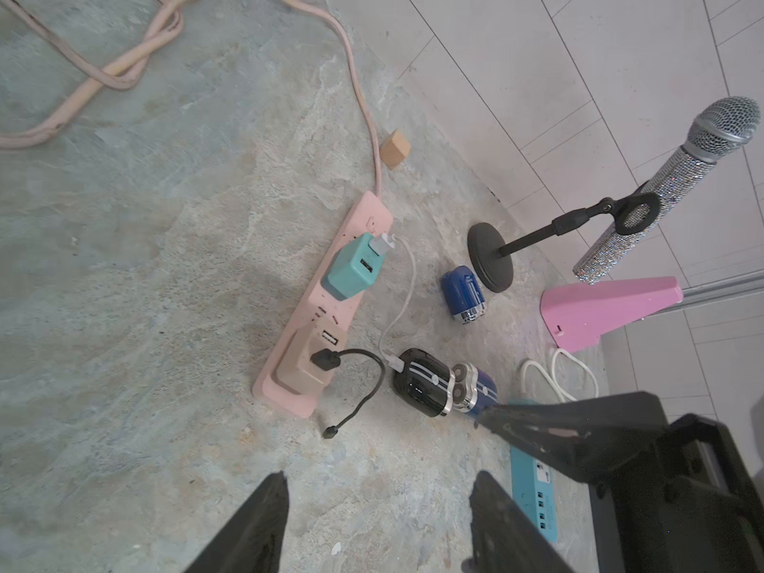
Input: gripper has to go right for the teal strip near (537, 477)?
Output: Yes.
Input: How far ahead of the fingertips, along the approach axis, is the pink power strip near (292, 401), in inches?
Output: 4.8 in.
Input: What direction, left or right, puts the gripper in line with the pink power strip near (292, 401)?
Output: Left.
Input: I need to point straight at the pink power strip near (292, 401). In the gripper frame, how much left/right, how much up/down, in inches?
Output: Left: 2.6 in, down: 3.3 in.
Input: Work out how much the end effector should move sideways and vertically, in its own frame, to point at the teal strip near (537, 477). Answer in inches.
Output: Right: 7.8 in, down: 10.9 in.
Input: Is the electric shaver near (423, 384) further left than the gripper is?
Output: No.
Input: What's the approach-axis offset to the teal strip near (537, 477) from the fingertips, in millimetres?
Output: 201 mm.
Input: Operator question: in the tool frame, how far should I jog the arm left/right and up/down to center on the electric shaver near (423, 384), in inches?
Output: Right: 1.7 in, down: 4.8 in.
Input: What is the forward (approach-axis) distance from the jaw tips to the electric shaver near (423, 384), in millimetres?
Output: 185 mm.
